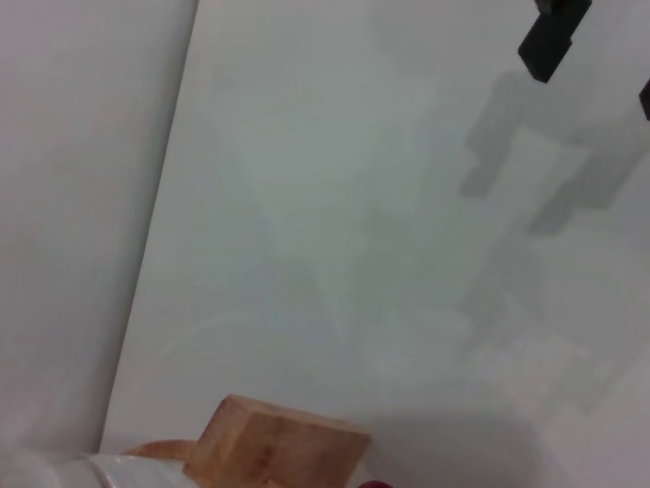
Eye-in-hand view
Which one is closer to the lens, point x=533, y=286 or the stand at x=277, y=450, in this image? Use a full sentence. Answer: Point x=533, y=286 and the stand at x=277, y=450 differ in depth, and the closer of them is the stand at x=277, y=450.
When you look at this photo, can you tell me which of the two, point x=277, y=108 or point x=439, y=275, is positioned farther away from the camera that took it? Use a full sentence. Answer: Measured from the camera, the farther of point x=277, y=108 and point x=439, y=275 is point x=277, y=108.
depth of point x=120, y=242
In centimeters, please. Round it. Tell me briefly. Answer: Looking through the camera, point x=120, y=242 is about 44 centimetres away.
